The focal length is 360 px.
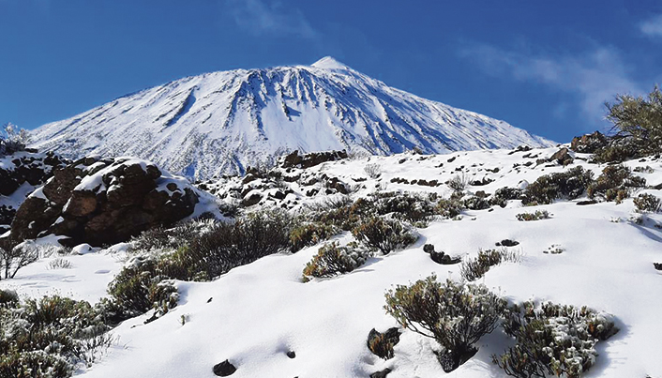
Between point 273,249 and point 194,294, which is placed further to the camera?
point 273,249

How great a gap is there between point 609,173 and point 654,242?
711 cm

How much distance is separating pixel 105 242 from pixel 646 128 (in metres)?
21.0

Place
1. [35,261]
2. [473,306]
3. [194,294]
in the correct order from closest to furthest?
[473,306] → [194,294] → [35,261]

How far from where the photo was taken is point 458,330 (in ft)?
11.2

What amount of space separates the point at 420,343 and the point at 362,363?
2.01 feet

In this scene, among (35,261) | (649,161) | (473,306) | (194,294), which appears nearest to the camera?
(473,306)

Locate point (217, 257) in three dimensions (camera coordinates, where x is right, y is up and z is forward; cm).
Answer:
(-240, -144, 757)

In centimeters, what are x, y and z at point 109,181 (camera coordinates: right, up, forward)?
(-942, 31, 1513)

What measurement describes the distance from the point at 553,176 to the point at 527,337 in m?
10.6

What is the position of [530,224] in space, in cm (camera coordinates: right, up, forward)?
(344, -62, 638)

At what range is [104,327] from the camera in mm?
4750

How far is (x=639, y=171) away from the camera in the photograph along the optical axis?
11.1 metres

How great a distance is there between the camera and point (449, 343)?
3.41 metres

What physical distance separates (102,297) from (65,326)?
6.47 ft

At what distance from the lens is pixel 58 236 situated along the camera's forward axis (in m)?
14.5

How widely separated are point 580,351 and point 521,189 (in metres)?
10.2

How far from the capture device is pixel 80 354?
3728 mm

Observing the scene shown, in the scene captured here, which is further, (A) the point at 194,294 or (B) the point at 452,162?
(B) the point at 452,162

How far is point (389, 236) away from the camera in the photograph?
21.7 feet

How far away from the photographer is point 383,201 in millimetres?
10470

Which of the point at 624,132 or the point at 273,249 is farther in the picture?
the point at 624,132

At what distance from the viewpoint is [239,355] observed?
379 centimetres
